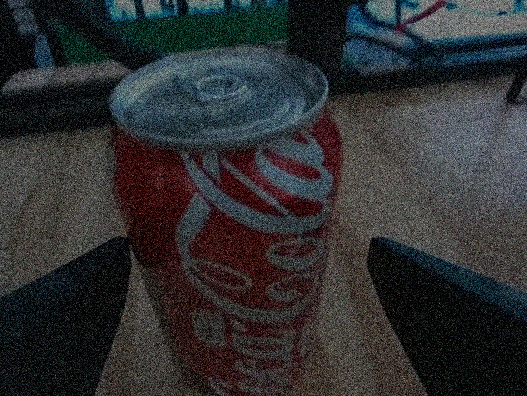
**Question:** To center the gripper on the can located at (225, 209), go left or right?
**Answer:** left

